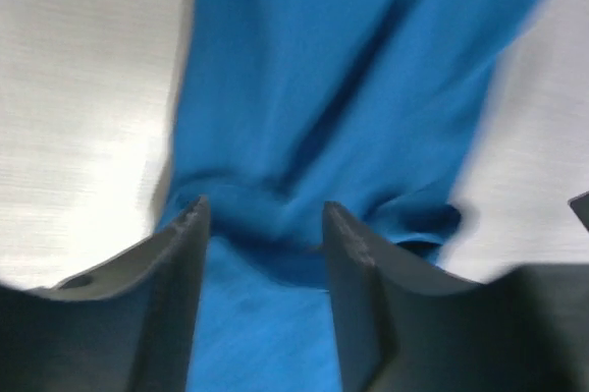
How far ahead along the tool axis is the blue cloth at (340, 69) from the TCP? about 4 inches
The blue cloth sits on which side of the fingers, left or right? right
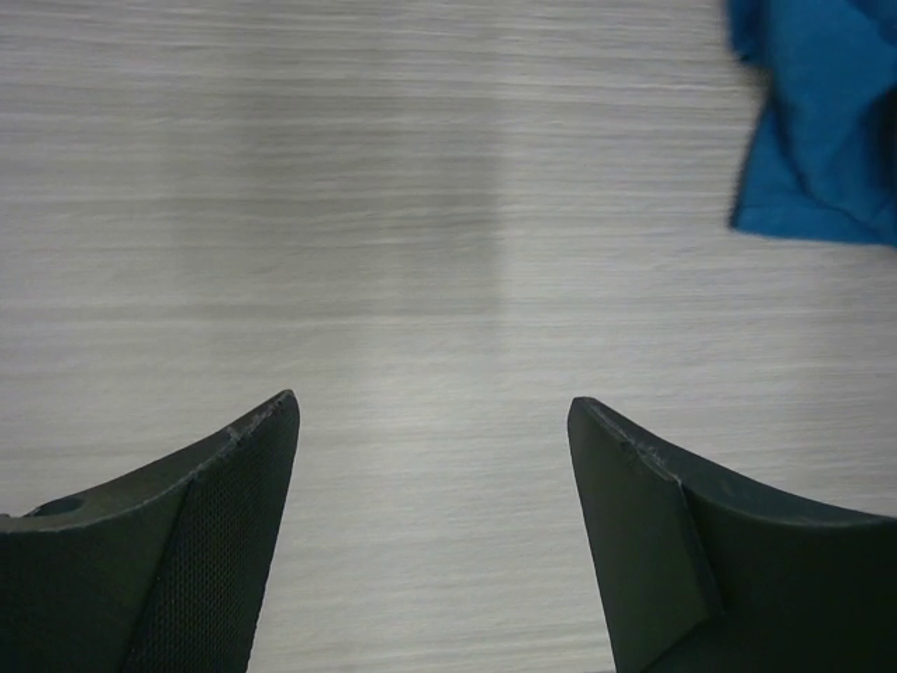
How far ahead along the tool axis is the blue cloth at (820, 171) from the TCP? about 5 inches
The blue cloth sits on which side of the fingers, left or right? right
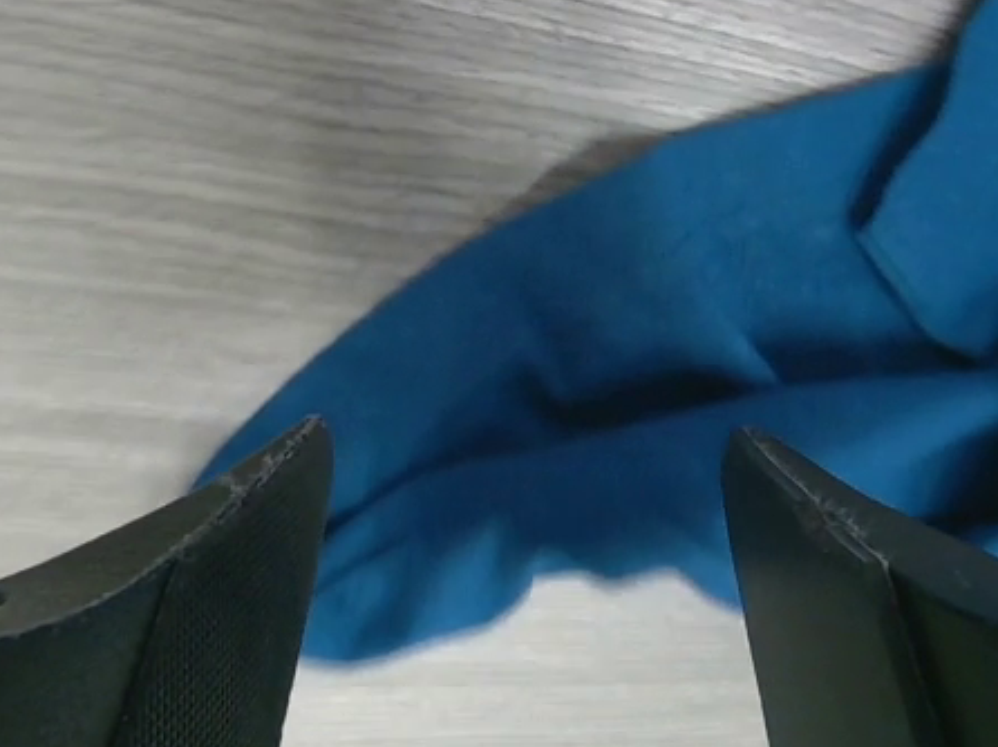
How far ahead along the tool axis is the blue cloth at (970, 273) from the TCP? about 2 inches
The blue cloth sits on which side of the fingers, left or right? right
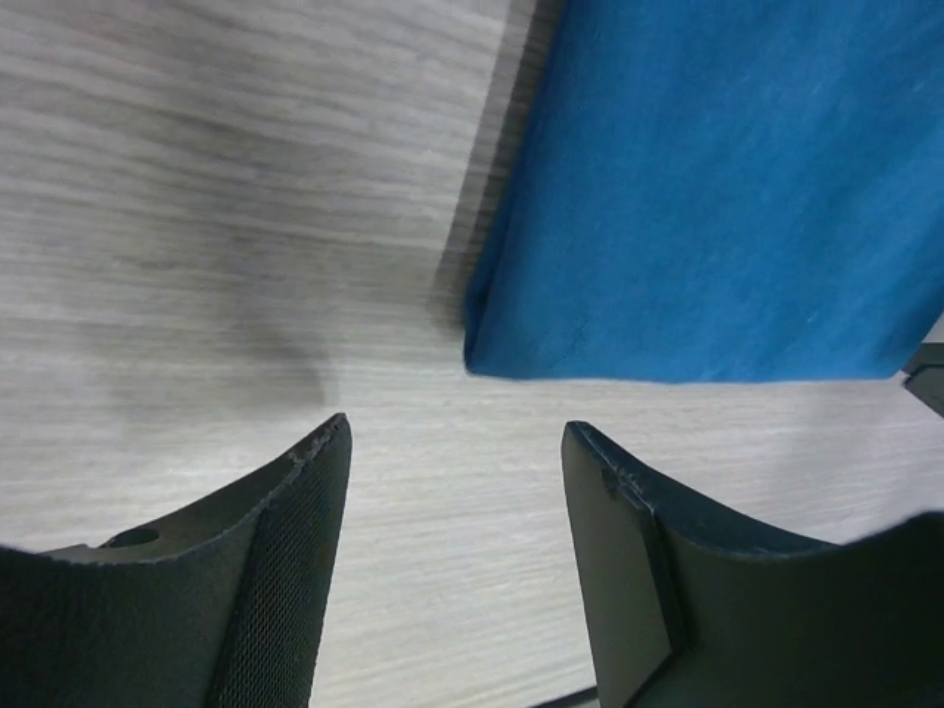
How far ahead along the tool axis is the blue cloth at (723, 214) from the TCP? about 2 inches
The blue cloth sits on which side of the fingers, left or right? right
